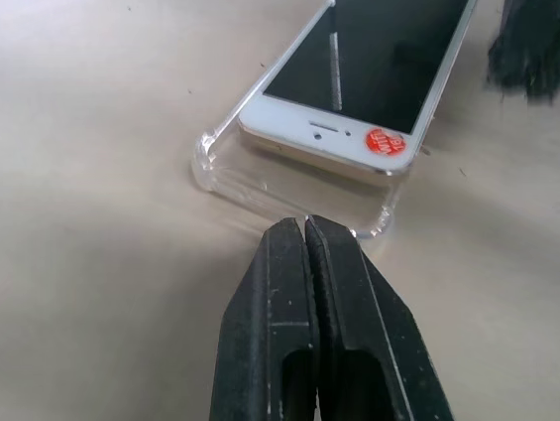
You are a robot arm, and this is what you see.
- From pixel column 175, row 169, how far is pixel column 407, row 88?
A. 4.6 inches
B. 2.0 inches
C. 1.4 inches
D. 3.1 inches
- D
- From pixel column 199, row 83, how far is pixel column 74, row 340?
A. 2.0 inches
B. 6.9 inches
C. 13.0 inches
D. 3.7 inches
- D
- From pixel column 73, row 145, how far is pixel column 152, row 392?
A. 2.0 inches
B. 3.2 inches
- B
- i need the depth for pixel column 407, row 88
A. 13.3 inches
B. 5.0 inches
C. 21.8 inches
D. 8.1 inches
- B
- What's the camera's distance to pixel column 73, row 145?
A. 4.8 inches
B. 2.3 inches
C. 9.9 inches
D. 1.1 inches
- A
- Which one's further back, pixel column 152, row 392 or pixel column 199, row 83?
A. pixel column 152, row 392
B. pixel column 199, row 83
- B
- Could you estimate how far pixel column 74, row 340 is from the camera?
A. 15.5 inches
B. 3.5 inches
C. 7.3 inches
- B
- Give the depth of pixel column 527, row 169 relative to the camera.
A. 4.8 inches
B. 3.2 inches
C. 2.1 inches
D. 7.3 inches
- A
